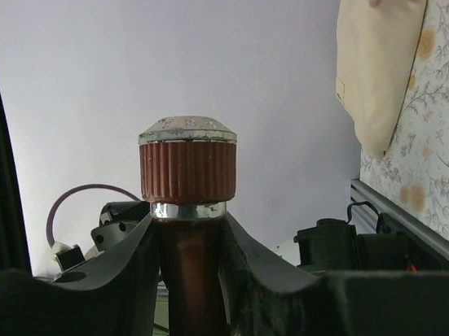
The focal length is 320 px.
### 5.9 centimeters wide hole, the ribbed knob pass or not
yes

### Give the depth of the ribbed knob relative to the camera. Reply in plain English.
I'd estimate 11.2 centimeters.

